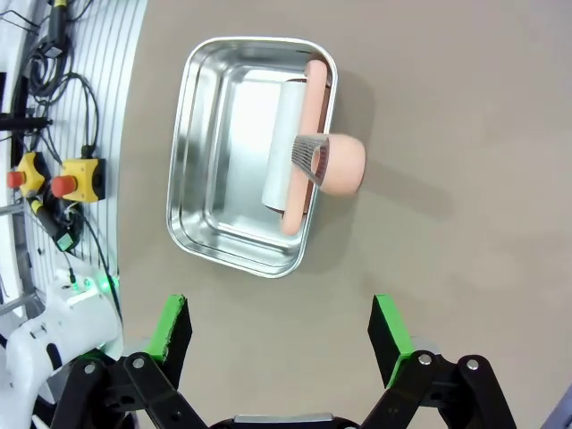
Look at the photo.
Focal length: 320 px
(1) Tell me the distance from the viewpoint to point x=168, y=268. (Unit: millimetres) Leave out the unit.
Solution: 356
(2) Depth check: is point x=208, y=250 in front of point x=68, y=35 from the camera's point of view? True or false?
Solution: True
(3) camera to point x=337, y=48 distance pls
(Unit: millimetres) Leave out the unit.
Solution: 257
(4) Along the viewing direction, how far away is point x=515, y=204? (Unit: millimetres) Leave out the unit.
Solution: 236
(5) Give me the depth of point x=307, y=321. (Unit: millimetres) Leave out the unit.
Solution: 316
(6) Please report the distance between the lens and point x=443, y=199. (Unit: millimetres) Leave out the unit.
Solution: 256
